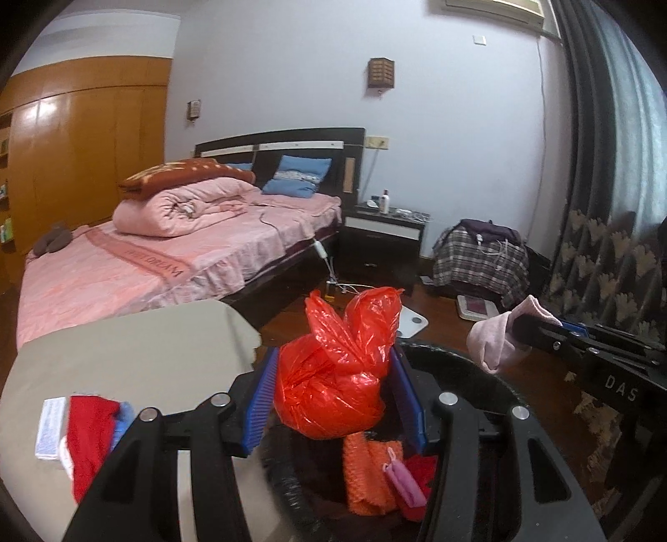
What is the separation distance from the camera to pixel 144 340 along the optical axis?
1.131 feet

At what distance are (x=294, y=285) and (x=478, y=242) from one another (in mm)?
1087

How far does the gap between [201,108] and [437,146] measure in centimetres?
248.2

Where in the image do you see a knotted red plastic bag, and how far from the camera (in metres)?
[338,375], 0.095 metres

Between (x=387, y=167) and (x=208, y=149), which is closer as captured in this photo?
(x=387, y=167)

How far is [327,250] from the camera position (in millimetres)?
1563

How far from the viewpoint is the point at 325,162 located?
1.664 meters

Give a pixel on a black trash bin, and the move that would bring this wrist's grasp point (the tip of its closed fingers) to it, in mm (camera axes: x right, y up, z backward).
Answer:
(455, 367), offset (186, -93, -215)

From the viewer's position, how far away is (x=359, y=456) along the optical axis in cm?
28.9

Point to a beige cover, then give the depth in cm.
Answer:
(125, 355), 30.6 cm

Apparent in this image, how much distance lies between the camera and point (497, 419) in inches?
2.49

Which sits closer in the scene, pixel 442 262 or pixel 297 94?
pixel 442 262

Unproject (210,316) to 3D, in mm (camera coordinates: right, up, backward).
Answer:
(-228, -60, -433)

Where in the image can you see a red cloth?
[90,434]

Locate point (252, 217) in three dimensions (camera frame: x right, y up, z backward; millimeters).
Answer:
(-441, 368, -1315)

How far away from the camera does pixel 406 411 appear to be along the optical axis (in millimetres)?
80

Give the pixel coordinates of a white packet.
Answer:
(50, 430)

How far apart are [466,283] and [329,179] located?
1.192 metres

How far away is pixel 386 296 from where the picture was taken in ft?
0.389

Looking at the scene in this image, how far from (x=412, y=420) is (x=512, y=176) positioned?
184.5cm

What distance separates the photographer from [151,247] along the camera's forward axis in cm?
88.6

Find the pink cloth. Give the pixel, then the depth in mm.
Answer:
(496, 338), 151 mm

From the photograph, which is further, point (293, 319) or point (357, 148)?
point (357, 148)
